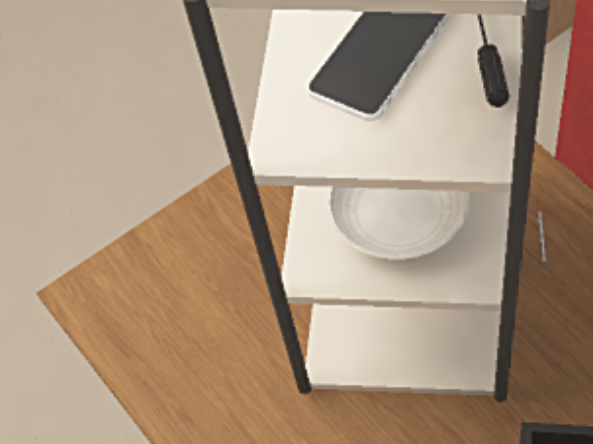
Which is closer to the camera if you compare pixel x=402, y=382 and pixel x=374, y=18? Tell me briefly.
Going with pixel x=374, y=18.
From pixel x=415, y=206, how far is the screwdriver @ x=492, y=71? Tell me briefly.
My estimate is 23.2 centimeters.
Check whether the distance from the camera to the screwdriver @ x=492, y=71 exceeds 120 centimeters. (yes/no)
no
